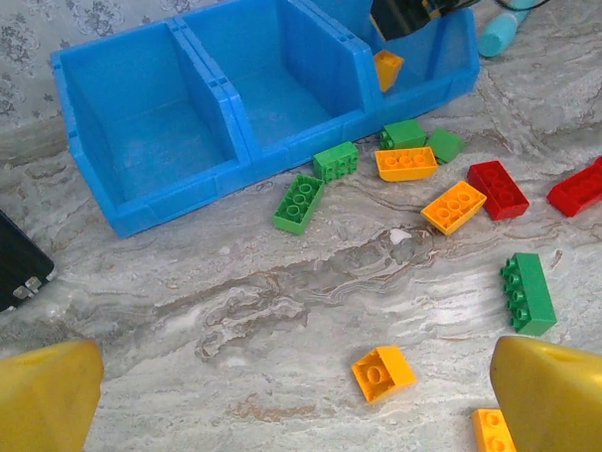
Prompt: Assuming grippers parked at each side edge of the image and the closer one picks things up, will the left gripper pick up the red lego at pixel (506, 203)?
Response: no

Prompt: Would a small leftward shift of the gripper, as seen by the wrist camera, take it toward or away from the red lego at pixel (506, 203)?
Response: away from

